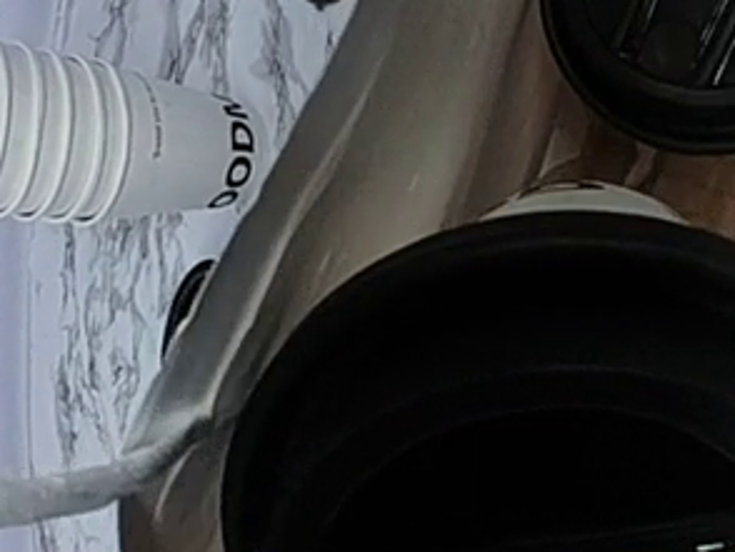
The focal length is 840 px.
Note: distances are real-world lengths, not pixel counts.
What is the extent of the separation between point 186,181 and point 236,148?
0.04m

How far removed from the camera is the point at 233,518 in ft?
0.31

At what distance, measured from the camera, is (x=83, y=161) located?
39.6 cm

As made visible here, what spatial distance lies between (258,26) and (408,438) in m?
0.46

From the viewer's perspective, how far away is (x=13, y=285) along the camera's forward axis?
0.73 meters

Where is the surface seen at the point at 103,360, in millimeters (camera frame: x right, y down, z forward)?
(-206, 68, 639)

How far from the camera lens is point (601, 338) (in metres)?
0.08

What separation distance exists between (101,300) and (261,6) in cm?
26.7

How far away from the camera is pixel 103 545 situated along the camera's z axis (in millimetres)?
670

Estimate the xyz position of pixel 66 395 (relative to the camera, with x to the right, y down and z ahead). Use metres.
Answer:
(-0.256, 0.104, 0.686)

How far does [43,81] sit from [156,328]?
243mm

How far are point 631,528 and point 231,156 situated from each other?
1.362ft

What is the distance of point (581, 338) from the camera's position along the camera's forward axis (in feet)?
0.25

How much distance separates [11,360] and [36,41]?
28.6cm

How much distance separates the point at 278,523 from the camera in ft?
0.28

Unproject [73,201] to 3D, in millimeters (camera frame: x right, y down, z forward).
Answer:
(-148, -34, 407)

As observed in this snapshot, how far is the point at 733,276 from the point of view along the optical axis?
0.264 feet

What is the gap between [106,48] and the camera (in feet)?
2.04
